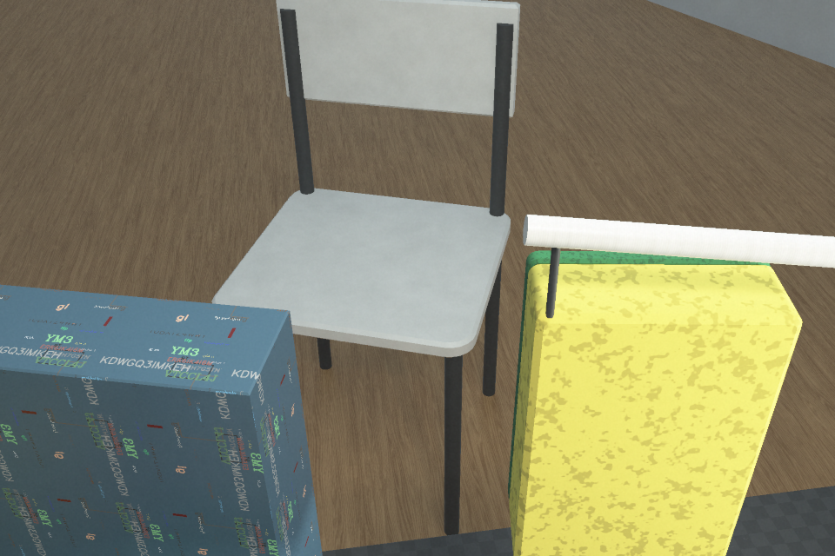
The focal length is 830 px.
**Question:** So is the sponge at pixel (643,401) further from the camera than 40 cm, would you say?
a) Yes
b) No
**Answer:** b

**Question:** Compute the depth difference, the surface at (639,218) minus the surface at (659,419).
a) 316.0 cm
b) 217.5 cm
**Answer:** b

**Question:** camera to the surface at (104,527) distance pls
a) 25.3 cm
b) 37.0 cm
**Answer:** b

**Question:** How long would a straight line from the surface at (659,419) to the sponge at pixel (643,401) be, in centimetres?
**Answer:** 0.9 cm

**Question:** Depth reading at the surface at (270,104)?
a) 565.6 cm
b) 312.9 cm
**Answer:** b

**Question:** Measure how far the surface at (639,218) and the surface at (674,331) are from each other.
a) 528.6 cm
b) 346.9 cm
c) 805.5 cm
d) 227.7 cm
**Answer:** d

